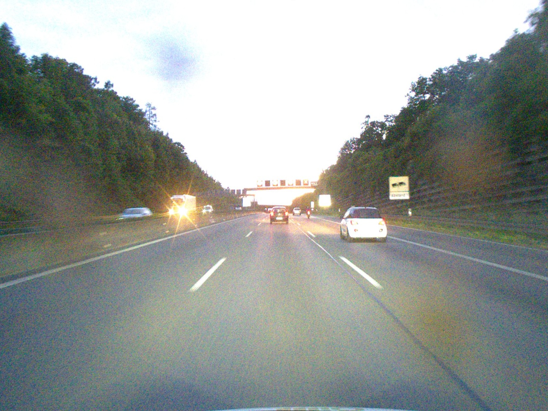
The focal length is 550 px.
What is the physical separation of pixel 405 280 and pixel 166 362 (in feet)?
22.7

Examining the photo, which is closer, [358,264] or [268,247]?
[358,264]

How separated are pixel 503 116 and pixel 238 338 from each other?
35.6 m

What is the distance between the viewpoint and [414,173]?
60843 millimetres

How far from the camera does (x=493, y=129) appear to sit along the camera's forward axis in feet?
125

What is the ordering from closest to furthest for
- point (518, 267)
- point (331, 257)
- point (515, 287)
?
point (515, 287) < point (518, 267) < point (331, 257)

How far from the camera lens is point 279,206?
4711 cm

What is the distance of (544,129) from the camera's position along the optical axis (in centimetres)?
3078

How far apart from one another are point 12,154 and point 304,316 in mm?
75321

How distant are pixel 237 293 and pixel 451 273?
17.3 feet

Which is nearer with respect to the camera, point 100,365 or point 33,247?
point 100,365

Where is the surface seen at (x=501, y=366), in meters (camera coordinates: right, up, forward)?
(2.17, -1.47, 5.22)

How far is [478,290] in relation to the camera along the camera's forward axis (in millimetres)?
9755

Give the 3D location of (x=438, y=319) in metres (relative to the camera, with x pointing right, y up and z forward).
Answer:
(2.24, -1.47, 7.44)

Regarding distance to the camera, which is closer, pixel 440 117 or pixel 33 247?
pixel 33 247

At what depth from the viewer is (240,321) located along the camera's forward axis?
24.1 ft

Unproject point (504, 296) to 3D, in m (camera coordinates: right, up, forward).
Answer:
(3.86, -1.46, 9.16)

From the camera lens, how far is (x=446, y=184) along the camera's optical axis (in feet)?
155

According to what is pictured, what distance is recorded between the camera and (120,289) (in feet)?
33.3

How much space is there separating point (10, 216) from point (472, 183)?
48235mm

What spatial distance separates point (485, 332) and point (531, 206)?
27097mm

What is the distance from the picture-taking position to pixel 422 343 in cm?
614

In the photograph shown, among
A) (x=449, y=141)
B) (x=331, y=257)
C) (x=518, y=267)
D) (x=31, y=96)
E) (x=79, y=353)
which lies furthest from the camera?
(x=31, y=96)
